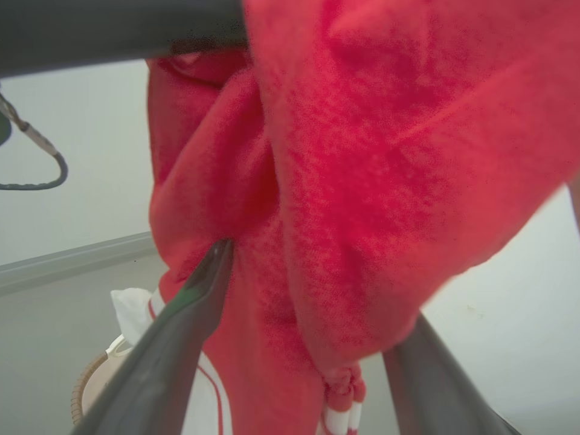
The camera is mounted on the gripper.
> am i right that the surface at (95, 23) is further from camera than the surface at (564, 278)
no
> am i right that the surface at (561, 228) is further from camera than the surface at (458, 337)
no
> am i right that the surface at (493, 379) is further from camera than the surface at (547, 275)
yes
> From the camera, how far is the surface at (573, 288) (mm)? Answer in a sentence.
In camera coordinates, the surface at (573, 288) has a depth of 396 millimetres.
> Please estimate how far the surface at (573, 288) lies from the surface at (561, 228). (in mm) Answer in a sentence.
The actual distance between the surface at (573, 288) and the surface at (561, 228) is close to 92 millimetres.
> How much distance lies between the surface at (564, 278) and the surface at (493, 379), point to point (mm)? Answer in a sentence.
The distance from the surface at (564, 278) to the surface at (493, 379) is 235 millimetres.
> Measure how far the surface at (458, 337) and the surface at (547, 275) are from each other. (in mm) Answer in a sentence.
distance from the surface at (458, 337) to the surface at (547, 275) is roughly 203 millimetres
